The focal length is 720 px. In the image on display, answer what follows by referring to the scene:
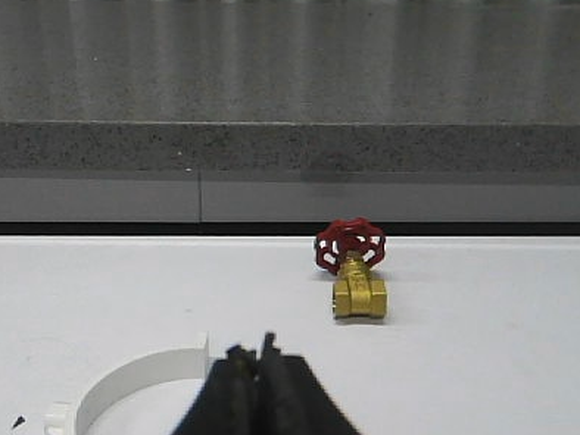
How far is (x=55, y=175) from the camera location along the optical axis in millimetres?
569

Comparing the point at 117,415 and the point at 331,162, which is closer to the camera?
the point at 117,415

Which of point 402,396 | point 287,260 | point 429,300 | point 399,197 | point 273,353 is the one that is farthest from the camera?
point 399,197

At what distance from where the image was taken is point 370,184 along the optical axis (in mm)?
586

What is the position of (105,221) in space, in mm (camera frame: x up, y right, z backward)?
(-3, -153, -591)

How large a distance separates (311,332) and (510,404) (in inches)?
5.00

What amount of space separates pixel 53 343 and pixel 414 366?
22.4cm

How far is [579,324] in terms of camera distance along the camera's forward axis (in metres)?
0.48

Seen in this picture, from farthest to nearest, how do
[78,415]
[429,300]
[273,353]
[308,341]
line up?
1. [429,300]
2. [308,341]
3. [78,415]
4. [273,353]

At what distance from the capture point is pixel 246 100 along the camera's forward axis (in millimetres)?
607

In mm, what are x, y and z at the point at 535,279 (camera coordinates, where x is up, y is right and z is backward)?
(-46, 177, -535)

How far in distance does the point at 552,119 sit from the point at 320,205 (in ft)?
0.62

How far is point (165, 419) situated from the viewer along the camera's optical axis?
387 mm

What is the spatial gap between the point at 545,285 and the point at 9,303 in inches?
14.88

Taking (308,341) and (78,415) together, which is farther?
(308,341)

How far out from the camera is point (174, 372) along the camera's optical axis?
0.42 metres

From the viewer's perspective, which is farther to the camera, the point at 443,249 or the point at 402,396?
the point at 443,249

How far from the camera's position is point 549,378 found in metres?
0.43

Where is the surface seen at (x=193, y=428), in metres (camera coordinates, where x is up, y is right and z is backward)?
(-0.029, -0.013, -0.096)

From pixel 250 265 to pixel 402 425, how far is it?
0.20m

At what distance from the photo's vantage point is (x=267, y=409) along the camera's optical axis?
0.364 ft

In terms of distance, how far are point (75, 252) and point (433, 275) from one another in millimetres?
276

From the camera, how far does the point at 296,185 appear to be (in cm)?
58.3
